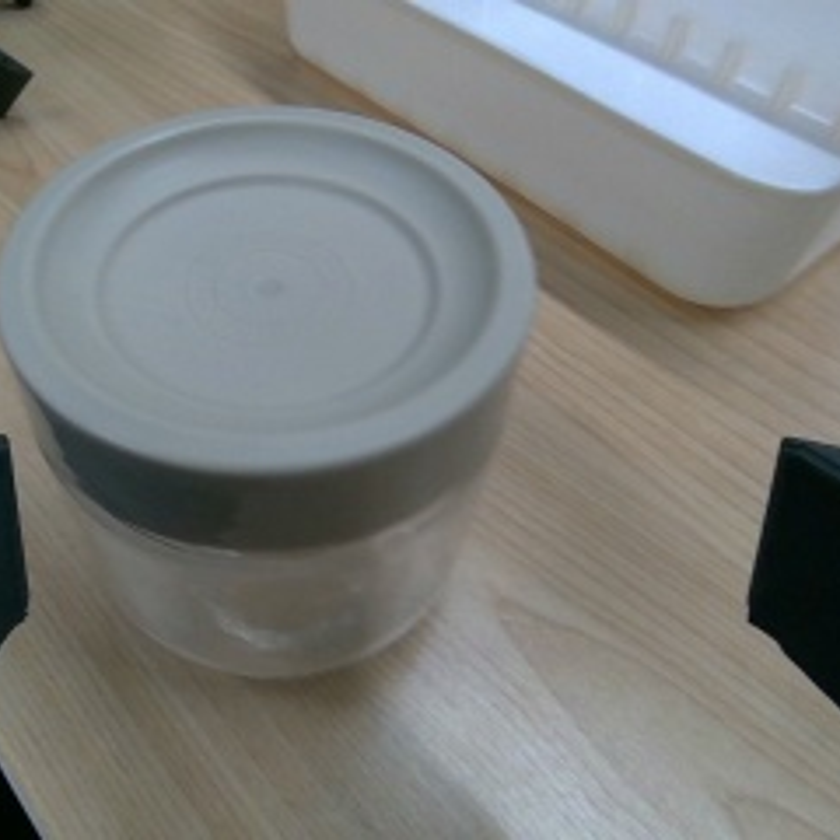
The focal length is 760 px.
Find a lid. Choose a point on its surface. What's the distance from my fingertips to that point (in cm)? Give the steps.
Where the fingertips would meet: pixel (377, 463), depth ≈ 11.2 cm
Lid: pixel (271, 267), depth ≈ 11.8 cm
Ahead = object depth − fingertip depth = 11.8 − 11.2 = 0.6 cm
Right of the fingertips ≈ -1.6 cm
Down from the fingertips ≈ -3.0 cm
Straight-line distance = √(ahead² + right² + down²) = √(0.6² + (-1.6)² + (-3.0)²) = 3.5 cm
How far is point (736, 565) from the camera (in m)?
0.177
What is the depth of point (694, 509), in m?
0.186
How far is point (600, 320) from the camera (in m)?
0.226
